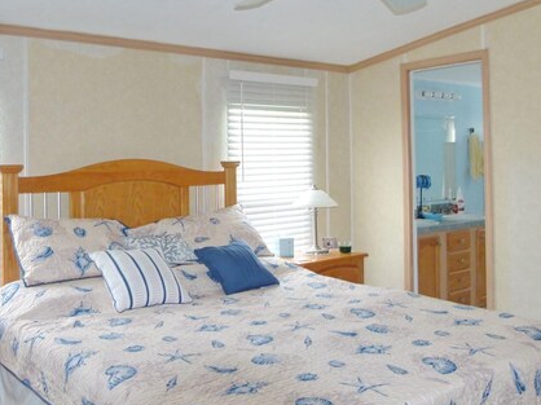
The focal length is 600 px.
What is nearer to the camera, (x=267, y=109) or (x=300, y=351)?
(x=300, y=351)

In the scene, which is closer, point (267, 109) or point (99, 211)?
point (99, 211)

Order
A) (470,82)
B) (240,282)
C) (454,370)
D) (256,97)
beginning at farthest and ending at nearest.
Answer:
(470,82), (256,97), (240,282), (454,370)

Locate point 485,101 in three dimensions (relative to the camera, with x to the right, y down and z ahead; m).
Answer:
(1.52, -0.72, 4.24)

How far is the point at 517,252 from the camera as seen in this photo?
13.7 feet

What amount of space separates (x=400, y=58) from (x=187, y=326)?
10.0 feet

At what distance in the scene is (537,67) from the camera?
3.95 m

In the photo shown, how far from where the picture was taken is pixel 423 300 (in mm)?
3008

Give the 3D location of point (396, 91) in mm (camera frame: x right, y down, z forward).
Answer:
(1011, -895, 4776)

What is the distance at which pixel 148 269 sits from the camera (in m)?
3.00

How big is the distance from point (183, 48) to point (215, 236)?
139cm

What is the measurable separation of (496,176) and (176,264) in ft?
7.71

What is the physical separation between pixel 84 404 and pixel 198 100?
2607 mm

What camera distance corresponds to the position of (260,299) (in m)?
3.10

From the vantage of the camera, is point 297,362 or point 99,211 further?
point 99,211

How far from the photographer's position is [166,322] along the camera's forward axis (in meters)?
2.65

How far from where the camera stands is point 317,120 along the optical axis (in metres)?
4.93

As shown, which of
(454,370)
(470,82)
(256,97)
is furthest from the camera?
(470,82)

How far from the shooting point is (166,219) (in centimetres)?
373

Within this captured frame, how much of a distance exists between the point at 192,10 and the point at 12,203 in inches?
60.0

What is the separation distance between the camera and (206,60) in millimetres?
4254

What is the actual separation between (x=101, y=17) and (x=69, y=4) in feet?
0.87

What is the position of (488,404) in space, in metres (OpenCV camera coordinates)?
(0.71, 0.66, 2.03)
